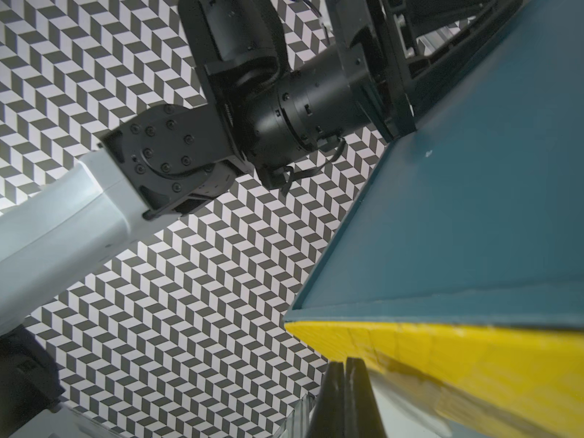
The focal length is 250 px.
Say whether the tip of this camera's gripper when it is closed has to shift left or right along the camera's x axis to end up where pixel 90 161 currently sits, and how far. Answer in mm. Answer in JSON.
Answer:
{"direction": "left", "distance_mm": 155}

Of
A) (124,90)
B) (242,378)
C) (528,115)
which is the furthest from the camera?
(242,378)

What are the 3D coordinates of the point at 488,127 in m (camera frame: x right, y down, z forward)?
(0.069, -0.030, 0.080)

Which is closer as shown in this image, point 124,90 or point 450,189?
point 450,189

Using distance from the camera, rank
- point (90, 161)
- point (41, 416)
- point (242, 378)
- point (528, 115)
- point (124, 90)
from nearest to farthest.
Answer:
point (528, 115), point (90, 161), point (41, 416), point (124, 90), point (242, 378)

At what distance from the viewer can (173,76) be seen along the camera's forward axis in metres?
0.53

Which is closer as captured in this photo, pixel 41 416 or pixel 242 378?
pixel 41 416

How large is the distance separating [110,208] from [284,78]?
15.5cm

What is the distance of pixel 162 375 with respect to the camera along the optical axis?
0.60m

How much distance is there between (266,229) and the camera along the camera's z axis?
56.6cm

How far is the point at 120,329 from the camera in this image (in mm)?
584

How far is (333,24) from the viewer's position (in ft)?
0.48

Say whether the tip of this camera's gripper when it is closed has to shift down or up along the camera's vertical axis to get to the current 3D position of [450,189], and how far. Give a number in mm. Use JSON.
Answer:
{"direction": "up", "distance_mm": 62}

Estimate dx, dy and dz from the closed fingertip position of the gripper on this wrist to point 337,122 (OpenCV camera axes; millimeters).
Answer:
(19, -118, 86)

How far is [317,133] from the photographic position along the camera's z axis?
0.19 m

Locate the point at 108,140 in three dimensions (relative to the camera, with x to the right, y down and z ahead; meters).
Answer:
(-0.130, -0.052, 0.191)

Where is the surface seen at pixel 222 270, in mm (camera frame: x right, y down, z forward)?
(-154, 109, 574)

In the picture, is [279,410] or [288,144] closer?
[288,144]

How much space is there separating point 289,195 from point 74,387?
63.0 centimetres

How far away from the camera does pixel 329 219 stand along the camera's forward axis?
57.1 centimetres

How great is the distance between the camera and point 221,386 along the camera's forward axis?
61.4 cm

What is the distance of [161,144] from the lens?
19.0 cm

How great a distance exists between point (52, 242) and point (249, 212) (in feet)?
1.22

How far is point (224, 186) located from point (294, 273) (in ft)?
1.27

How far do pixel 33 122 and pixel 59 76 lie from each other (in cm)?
9.8

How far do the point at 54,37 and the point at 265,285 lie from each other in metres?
0.60

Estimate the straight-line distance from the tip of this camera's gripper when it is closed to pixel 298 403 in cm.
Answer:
64.2
